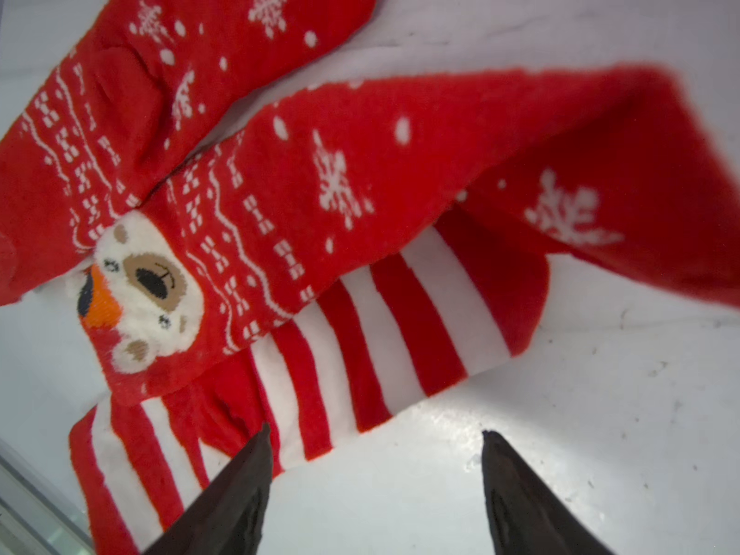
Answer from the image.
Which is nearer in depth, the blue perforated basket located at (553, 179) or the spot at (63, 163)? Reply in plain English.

There isn't a blue perforated basket in this view.

